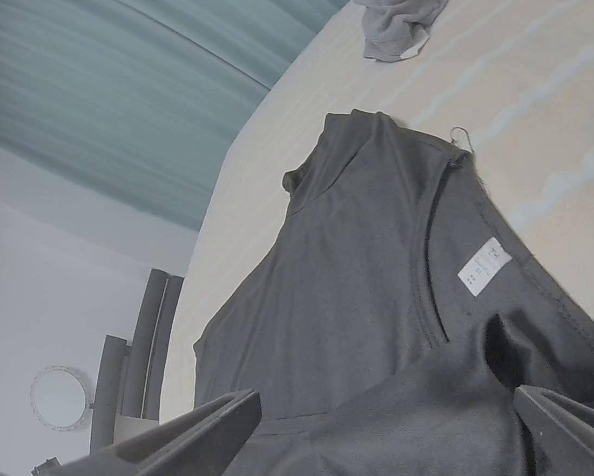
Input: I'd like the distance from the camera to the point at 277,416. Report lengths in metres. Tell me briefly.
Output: The depth of the point at 277,416 is 0.259m.
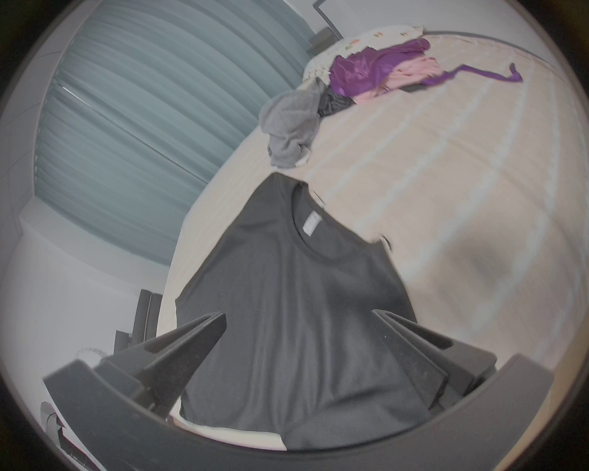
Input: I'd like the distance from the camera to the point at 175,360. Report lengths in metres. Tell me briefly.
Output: The depth of the point at 175,360 is 0.044m.
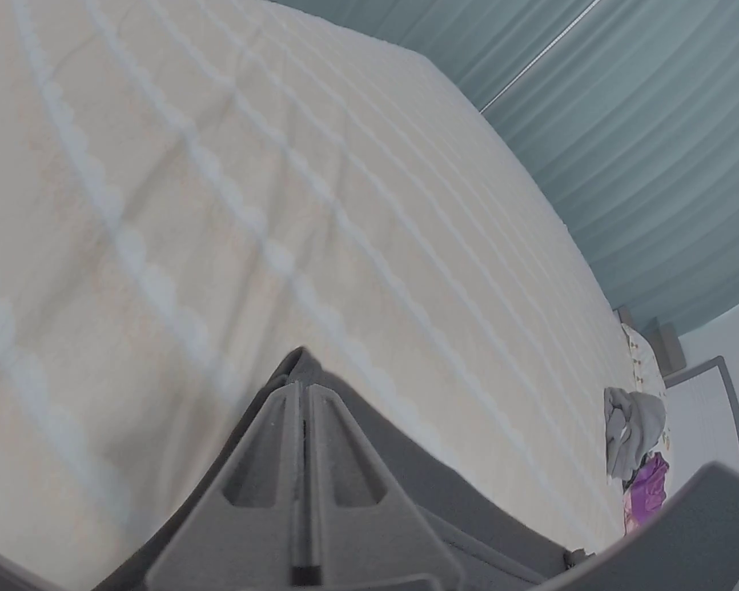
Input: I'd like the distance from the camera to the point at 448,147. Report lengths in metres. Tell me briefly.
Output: The depth of the point at 448,147 is 0.506m.
